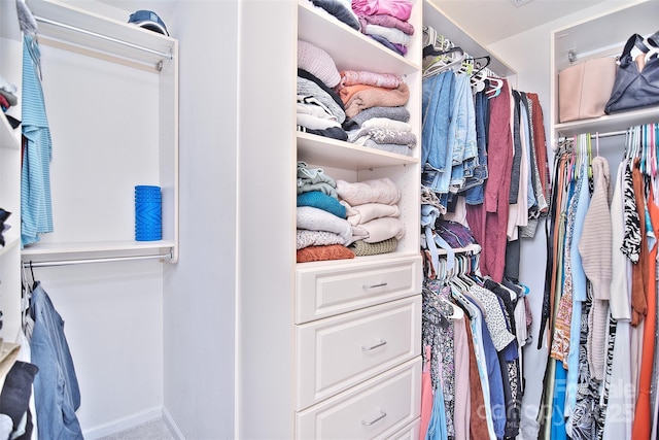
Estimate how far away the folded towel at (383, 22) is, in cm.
123.8
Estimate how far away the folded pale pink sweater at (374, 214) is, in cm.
121.3
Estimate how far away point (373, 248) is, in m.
1.22
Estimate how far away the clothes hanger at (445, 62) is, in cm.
151.7
